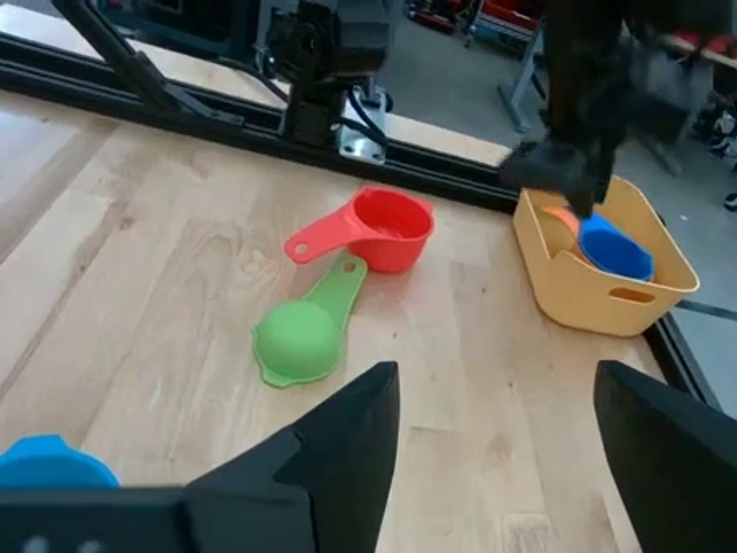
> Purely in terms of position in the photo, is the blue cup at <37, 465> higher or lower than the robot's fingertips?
Lower.
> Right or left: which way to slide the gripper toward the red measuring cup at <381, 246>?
Left.
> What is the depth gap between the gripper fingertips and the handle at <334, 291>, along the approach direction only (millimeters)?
291 millimeters.
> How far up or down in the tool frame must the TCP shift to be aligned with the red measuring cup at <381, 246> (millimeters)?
Down 60 millimeters.
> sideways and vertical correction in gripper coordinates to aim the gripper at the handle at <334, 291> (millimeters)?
Left 99 millimeters / down 88 millimeters.
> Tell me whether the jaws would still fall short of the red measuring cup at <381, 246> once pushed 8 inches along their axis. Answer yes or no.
Yes.
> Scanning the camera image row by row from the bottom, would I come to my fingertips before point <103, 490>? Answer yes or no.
No.
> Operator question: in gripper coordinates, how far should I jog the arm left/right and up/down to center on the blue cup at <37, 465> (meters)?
Left 0.195 meters / down 0.098 meters.
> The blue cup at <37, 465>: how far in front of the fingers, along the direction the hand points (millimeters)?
94 millimeters.
